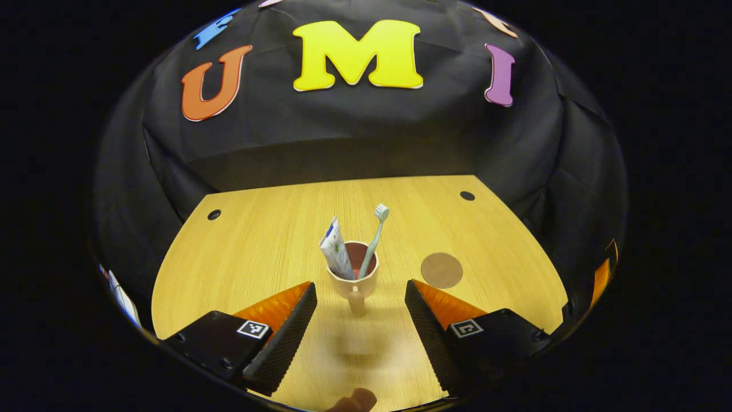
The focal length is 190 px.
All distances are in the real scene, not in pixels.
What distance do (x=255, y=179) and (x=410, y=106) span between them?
1.679ft

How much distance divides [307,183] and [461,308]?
0.54m

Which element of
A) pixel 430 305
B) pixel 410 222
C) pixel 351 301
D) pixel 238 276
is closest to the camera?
pixel 430 305

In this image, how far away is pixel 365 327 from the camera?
228 millimetres

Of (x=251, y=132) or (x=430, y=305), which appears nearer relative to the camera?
(x=430, y=305)

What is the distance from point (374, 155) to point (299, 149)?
21.0cm

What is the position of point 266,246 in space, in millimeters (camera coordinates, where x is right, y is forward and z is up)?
(-210, 350, -86)

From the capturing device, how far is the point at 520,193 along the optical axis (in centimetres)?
55.7

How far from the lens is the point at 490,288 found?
262 mm

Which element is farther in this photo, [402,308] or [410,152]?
[410,152]

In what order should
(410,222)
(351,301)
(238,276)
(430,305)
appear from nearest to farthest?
(430,305) < (351,301) < (238,276) < (410,222)

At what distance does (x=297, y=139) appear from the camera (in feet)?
1.40

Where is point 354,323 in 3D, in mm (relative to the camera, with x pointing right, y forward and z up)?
(-15, 233, -198)

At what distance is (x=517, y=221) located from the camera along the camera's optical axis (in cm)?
40.7

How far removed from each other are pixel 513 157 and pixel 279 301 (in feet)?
2.60

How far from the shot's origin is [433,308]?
0.10 m

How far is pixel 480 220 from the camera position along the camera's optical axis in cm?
41.2

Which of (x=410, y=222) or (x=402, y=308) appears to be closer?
(x=402, y=308)

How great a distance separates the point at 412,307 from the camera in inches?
4.83

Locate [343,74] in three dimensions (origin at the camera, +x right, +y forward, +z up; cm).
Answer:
(-4.9, 31.9, 37.1)

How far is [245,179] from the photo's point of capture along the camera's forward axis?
19.17 inches

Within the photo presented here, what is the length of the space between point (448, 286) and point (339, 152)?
17.55 inches

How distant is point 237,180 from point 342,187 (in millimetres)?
351
